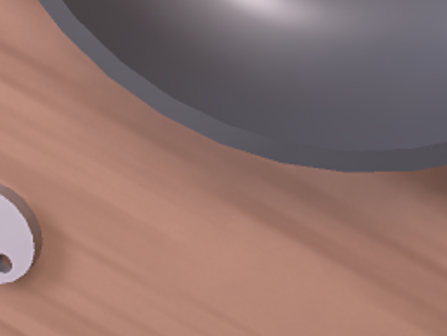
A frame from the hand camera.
What depth does the camera see the surface at <388, 222> at? I need it in inches.
Answer: 5.6 inches
What depth does the camera see the surface at <312, 229> at? I need it in inches.
Answer: 5.8 inches
What depth does the camera see the surface at <219, 111> at? I need it in inches.
Answer: 4.8 inches
What depth does the camera see the surface at <112, 84> at? I need it in inches.
Answer: 5.9 inches
What depth does the camera see the surface at <112, 328> at? I need it in inches.
Answer: 6.7 inches
What depth does the camera see the surface at <68, 26> at? I need it in inches.
Answer: 4.9 inches
